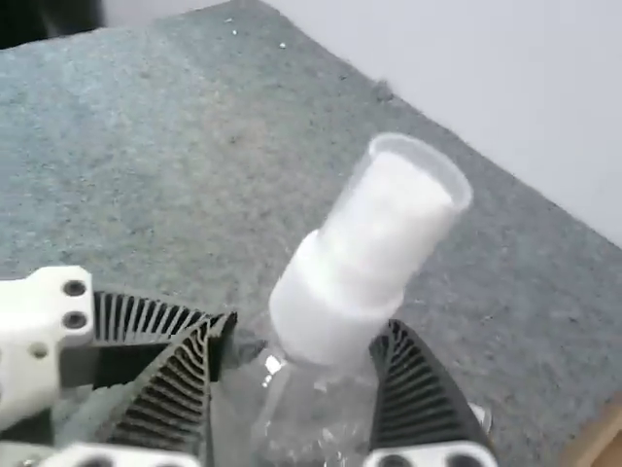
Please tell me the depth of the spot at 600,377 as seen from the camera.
0.312 m
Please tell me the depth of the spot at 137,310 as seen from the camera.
0.148 m
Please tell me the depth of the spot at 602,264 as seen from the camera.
0.378 m
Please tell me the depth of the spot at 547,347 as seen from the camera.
0.320 m
